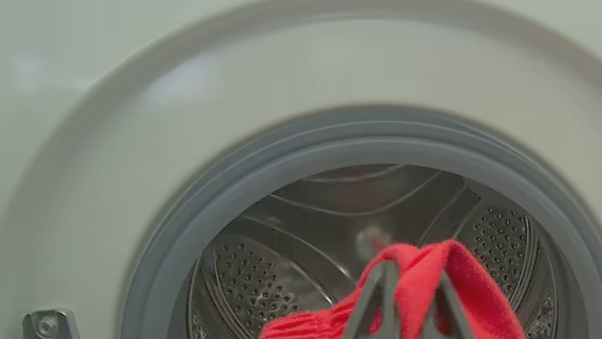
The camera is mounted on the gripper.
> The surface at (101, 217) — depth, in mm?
302mm.
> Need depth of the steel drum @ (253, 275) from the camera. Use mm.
697mm.
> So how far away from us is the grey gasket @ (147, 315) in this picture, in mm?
301mm.
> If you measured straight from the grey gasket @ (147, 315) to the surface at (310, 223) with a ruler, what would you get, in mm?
373mm.
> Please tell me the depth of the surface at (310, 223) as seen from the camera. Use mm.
658mm.
